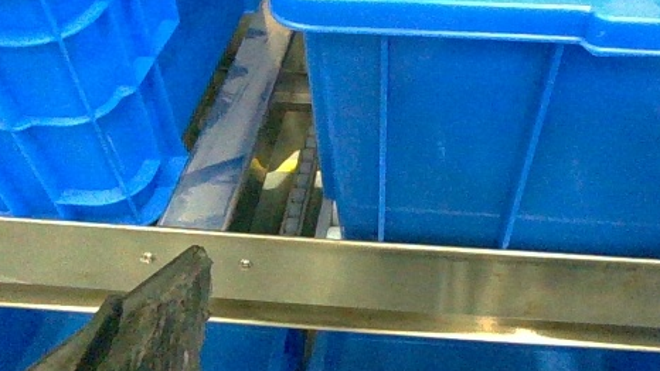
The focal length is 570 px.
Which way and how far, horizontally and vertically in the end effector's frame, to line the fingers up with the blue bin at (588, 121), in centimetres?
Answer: right 7.7 centimeters and down 4.0 centimeters
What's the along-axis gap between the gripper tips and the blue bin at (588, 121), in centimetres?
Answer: 13.2 centimeters
